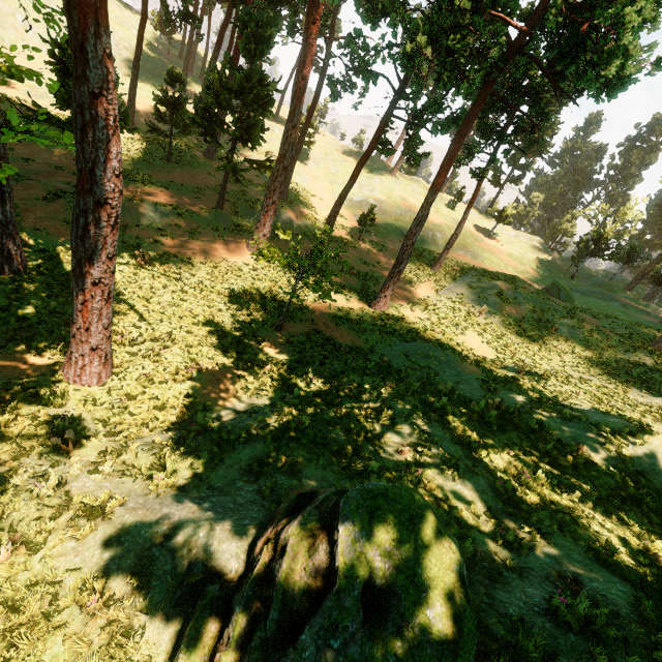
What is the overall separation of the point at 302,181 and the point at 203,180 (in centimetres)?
1363

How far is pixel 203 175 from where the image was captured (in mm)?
27453

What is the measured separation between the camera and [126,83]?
136 ft

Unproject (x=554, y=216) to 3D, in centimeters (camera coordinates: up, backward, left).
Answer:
(2296, -6650, -4499)

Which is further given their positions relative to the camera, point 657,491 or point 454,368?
point 454,368

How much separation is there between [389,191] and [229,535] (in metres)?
46.8

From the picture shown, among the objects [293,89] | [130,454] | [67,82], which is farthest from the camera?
[67,82]

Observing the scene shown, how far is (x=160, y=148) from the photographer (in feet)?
89.1

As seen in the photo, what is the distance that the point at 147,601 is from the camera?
15.8ft

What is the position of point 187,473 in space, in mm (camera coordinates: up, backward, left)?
(-3251, -7566, 3275)

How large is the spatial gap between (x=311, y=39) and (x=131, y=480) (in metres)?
19.3

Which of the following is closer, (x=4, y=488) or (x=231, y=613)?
(x=231, y=613)

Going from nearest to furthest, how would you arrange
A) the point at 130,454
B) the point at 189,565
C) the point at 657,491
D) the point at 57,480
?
the point at 189,565 → the point at 57,480 → the point at 130,454 → the point at 657,491

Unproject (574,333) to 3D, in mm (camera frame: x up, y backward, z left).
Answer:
(-187, -23922, -17605)

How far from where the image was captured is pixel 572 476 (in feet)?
30.6

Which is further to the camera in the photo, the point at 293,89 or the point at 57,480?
the point at 293,89

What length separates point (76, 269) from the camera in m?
8.34

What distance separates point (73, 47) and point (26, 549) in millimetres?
8783

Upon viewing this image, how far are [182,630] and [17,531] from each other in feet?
10.9

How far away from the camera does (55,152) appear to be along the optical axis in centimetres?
2241

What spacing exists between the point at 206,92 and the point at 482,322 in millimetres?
22708

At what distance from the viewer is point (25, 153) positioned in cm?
2083

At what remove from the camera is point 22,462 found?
682cm
